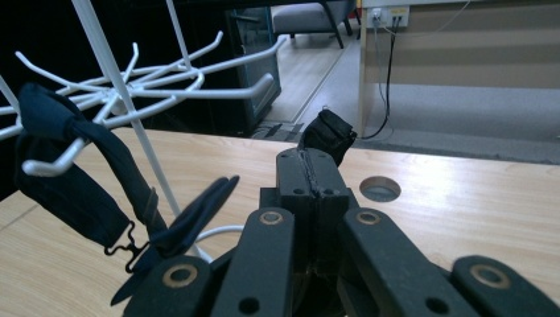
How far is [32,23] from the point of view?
0.978m

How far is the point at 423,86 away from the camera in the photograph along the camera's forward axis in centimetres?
203.1

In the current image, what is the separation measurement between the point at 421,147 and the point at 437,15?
625mm

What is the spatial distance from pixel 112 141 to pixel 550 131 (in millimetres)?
1950

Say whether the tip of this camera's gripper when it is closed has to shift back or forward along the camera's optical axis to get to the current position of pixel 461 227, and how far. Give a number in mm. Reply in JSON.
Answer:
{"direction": "forward", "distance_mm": 188}

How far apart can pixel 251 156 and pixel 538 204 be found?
361 mm

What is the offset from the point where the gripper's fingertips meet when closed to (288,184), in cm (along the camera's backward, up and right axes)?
(2.6, -0.1, -0.6)

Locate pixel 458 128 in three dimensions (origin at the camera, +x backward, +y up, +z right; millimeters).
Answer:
(-1567, 161, 986)

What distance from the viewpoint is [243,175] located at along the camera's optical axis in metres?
0.421

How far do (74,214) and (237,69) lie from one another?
1.410m

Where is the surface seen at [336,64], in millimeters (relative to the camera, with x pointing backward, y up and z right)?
(-2605, 855, 515)

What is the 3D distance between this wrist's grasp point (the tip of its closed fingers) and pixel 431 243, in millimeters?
243

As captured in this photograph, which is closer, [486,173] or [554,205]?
[554,205]

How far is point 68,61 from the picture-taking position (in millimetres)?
1103

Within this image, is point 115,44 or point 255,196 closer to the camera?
point 255,196

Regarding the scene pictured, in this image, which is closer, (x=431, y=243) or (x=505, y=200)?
(x=431, y=243)

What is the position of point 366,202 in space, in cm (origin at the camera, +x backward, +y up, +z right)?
(-34.6, -5.4, 10.5)

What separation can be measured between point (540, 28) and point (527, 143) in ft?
1.860

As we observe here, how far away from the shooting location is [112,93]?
0.165 meters

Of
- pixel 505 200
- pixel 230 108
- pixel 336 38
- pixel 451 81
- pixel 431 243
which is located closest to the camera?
pixel 431 243

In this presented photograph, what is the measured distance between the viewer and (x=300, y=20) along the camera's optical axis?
2.878m

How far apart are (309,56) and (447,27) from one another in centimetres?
184.6

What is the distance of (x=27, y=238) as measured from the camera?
36.9 cm

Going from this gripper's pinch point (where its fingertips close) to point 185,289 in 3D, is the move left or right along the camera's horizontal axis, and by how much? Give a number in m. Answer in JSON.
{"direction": "left", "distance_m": 0.026}

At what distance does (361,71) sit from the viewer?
4.564ft

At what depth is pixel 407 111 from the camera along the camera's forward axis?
178.7 centimetres

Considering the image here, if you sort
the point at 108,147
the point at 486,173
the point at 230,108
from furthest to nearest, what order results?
1. the point at 230,108
2. the point at 486,173
3. the point at 108,147
